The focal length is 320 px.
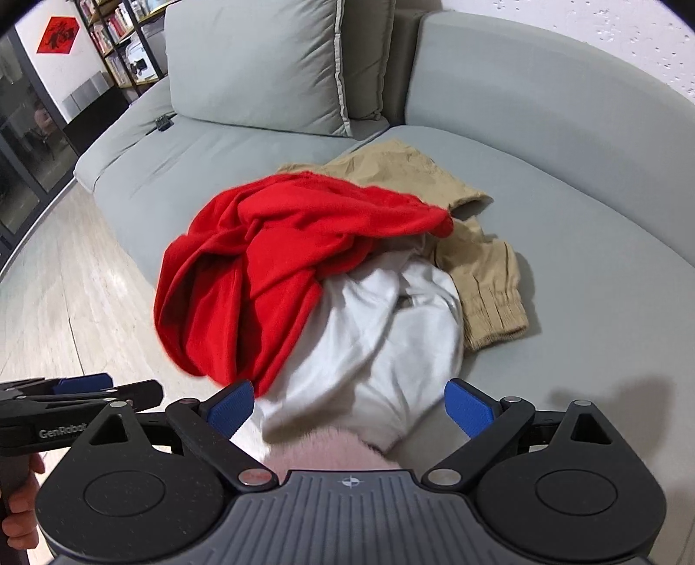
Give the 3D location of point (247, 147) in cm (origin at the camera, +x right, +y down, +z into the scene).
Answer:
(-23.5, -34.5, 63.3)

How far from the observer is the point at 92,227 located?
128.0 centimetres

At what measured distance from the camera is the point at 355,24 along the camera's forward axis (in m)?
0.464

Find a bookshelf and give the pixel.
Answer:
[117, 39]

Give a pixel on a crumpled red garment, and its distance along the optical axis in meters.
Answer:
[269,269], 0.261 meters

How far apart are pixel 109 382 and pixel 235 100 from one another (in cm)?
70.5

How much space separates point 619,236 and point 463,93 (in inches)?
15.87

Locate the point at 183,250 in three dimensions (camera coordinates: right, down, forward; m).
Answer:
(-0.148, -0.046, 0.253)

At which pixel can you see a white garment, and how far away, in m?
[382,339], 0.285 m

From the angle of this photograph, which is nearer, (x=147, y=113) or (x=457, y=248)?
(x=457, y=248)

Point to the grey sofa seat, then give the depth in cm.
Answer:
(586,269), 36.3 cm

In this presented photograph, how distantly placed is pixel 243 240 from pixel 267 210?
0.035 meters

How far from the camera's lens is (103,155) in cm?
79.9

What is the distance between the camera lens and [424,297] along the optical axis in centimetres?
30.8

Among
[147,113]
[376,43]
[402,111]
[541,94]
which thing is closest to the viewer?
[541,94]

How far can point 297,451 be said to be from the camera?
21.5 centimetres

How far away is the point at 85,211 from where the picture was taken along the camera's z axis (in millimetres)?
1414

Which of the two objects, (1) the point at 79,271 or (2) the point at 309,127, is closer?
(2) the point at 309,127

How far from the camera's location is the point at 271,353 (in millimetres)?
244

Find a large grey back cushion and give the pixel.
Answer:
(260, 65)

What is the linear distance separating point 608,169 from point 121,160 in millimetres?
1288

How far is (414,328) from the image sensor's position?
29.1 cm
